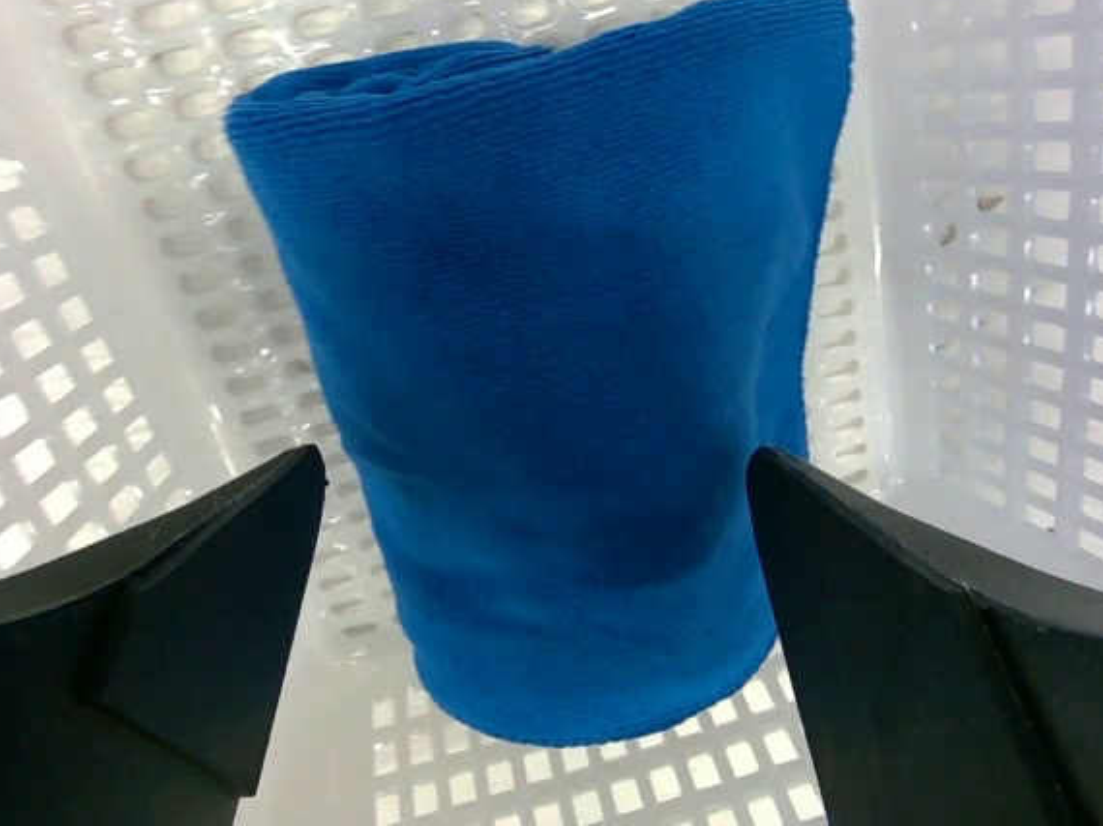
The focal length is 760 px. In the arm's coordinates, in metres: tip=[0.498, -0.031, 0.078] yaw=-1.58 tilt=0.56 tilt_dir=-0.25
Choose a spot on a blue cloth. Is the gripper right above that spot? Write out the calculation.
Blue cloth: pixel (550, 250)
Spot straight below the gripper: (534, 465)
Gap right in the image ≈ 0.001 m
Gap up in the image ≈ 0.045 m
Image right, in the arm's axes = (cos(yaw), sin(yaw)) = (cos(-1.58), sin(-1.58)) = (-0.009, -1.000)
Image up, in the arm's axes = (-sin(yaw), cos(yaw)) = (1.000, -0.009)
Move = gap right × image right + gap up × image up = 0.001 × (-0.009, -1.000) + 0.045 × (1.000, -0.009) = (0.045, -0.001) m
Target = tip + move = (0.498, -0.031) + (0.045, -0.001) = (0.543, -0.032) m
Distance to move = √(0.045² + (-0.001)²) = 0.045 m
Lined up (within 0.02 m)? 0.045 ≥ 0.02, so no
